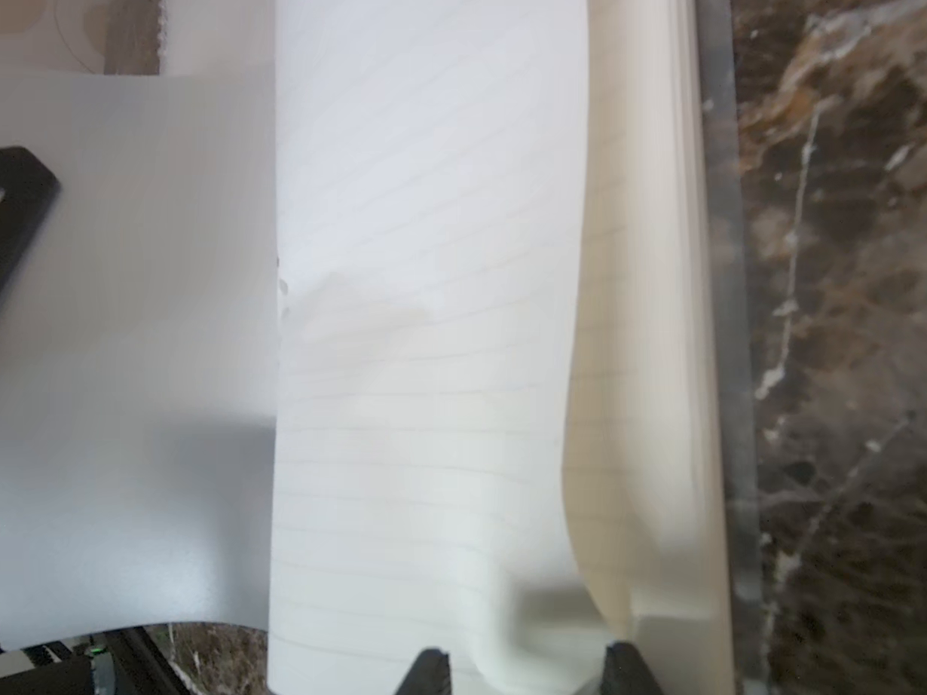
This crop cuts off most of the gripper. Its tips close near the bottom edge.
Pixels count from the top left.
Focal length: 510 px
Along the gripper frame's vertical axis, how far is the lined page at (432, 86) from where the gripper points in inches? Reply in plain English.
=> Estimate: 4 inches up.
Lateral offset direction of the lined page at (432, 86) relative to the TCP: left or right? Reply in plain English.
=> Left, that's it.
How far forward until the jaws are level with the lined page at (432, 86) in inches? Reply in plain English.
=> Approximately 3 inches.
